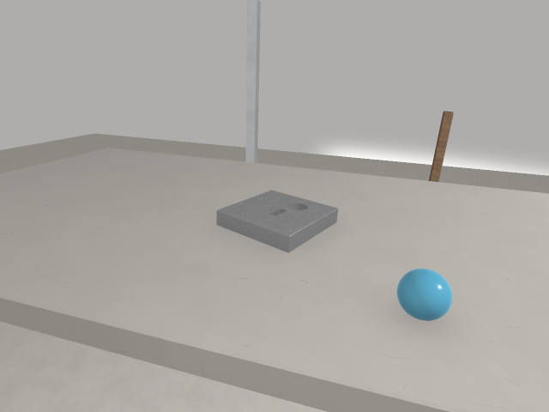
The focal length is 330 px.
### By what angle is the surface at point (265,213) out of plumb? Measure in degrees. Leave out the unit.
90

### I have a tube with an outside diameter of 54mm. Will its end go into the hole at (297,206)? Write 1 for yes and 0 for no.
0

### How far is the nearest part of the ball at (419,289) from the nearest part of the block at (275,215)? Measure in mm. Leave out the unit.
120

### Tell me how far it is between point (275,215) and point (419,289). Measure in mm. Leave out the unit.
209

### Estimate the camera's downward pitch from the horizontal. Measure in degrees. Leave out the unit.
21

